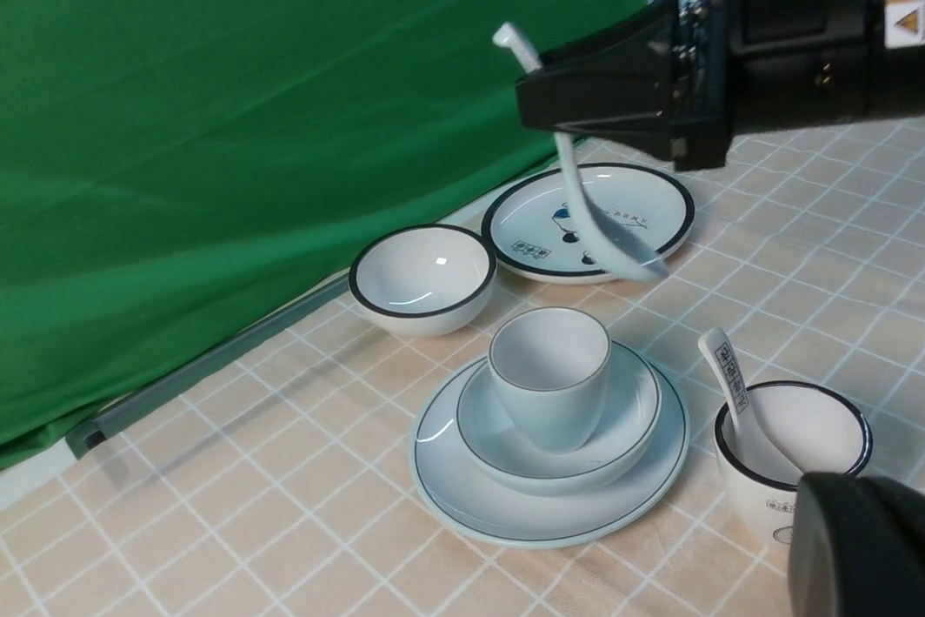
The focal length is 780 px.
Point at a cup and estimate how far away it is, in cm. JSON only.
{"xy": [550, 346], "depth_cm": 49.1}
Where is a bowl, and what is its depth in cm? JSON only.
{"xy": [422, 271], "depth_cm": 64.2}
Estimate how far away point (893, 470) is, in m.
0.475
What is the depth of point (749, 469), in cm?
43.2
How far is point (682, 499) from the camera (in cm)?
47.6
